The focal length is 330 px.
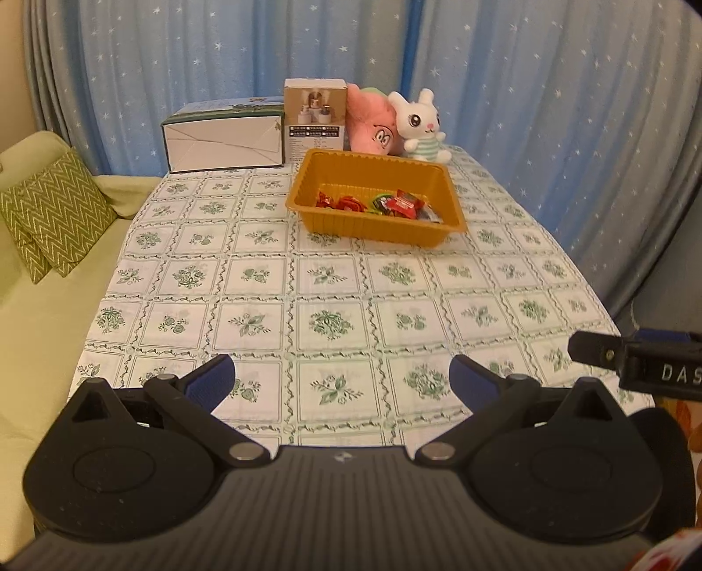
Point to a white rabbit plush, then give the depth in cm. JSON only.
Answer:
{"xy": [419, 128], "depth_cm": 64.7}

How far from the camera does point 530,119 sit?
80.5cm

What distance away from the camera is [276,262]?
0.465 metres

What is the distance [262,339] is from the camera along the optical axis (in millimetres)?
368

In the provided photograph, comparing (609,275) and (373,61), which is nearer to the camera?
(373,61)

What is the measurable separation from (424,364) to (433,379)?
0.068 feet

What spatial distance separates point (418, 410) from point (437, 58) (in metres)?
0.836

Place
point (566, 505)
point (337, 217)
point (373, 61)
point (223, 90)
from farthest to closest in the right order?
point (223, 90) → point (373, 61) → point (337, 217) → point (566, 505)

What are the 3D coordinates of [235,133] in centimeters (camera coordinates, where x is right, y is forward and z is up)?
(-22.5, 61.6, 30.2)

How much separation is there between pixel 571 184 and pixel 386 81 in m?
0.739

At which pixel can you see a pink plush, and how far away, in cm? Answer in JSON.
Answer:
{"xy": [373, 132], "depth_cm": 67.4}

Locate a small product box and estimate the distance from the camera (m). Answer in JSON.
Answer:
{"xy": [313, 119], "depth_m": 0.637}

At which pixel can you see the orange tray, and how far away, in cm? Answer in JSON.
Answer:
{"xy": [373, 229], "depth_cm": 48.4}

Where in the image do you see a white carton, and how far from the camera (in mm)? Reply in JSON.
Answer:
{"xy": [223, 141], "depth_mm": 623}

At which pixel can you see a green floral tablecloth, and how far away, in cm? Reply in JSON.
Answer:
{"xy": [333, 281], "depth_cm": 44.5}

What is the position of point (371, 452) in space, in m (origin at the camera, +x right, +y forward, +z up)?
(0.006, 0.060, -0.036)

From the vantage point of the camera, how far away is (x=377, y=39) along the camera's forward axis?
2.212 feet

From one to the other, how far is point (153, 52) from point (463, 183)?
1061 mm

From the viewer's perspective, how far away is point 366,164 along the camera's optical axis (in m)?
0.593

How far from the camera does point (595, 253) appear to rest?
102.6cm

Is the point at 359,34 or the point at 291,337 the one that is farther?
the point at 359,34

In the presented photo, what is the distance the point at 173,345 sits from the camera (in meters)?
0.348

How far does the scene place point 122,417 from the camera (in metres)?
0.063
